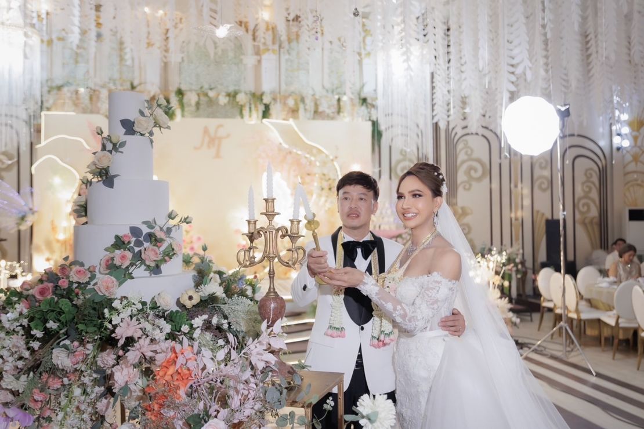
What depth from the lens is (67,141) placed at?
7.99m

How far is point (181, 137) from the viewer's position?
8.31 meters

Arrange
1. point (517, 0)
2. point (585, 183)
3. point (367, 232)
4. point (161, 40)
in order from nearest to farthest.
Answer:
point (367, 232)
point (517, 0)
point (161, 40)
point (585, 183)

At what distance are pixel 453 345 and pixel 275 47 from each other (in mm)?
6864

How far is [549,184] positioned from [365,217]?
8156mm

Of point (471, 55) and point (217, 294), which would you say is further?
point (471, 55)

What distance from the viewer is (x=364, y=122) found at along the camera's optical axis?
8875 millimetres

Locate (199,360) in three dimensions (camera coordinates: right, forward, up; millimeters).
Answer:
(-347, 1593, -414)

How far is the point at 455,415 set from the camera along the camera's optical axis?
7.45ft

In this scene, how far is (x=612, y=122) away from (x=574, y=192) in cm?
520

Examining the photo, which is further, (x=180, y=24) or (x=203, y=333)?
(x=180, y=24)

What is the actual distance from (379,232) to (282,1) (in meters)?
4.54

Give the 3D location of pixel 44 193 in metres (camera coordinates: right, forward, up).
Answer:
(-3.90, 7.93, 0.30)

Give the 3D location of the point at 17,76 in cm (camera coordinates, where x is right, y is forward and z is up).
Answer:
(-372, 688, 168)

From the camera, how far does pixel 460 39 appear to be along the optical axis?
5.46m

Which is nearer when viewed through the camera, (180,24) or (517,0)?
(517,0)

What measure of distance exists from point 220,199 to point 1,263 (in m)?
2.96

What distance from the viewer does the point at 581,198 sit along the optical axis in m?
10.3

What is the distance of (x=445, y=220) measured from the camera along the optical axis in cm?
271

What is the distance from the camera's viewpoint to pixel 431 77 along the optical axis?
9242 millimetres

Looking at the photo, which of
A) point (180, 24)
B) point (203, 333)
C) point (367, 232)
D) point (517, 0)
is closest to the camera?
point (203, 333)

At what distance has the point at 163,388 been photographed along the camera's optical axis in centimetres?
154

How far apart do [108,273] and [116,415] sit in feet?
2.14
